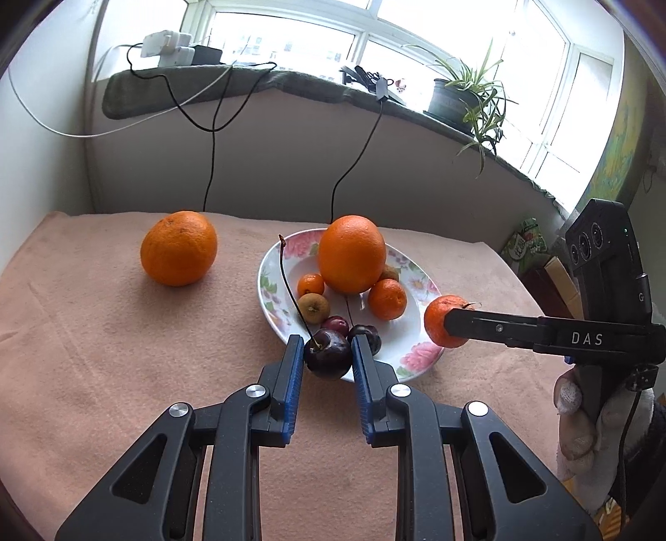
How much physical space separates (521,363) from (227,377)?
32.3 cm

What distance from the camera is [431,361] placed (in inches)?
7.12

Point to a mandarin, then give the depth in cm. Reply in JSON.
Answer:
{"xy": [435, 322], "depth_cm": 16.5}

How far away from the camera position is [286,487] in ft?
0.38

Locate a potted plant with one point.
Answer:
(458, 96)

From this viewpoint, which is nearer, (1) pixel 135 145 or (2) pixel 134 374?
(2) pixel 134 374

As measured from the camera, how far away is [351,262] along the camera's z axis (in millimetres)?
213

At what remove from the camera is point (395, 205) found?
52.1 centimetres

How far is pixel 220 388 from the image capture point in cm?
15.4

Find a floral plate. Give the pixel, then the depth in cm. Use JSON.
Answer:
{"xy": [416, 358], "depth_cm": 18.7}

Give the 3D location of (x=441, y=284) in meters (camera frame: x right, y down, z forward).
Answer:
(0.149, 0.011, 0.315)

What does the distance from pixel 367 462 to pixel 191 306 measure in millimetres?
183

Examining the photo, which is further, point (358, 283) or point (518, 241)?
point (518, 241)

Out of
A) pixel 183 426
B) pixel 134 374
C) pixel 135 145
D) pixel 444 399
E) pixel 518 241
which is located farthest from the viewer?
pixel 518 241

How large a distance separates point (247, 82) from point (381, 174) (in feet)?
0.97

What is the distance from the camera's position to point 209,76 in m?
0.27

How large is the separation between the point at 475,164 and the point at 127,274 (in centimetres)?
67.7

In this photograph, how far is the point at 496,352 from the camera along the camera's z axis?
0.25m

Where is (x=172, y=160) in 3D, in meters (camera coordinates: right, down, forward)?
(-0.258, -0.194, 0.336)

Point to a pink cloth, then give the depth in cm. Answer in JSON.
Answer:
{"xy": [125, 354], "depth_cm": 14.3}

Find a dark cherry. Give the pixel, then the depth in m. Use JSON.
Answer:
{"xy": [328, 354], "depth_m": 0.114}

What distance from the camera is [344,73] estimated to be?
602mm
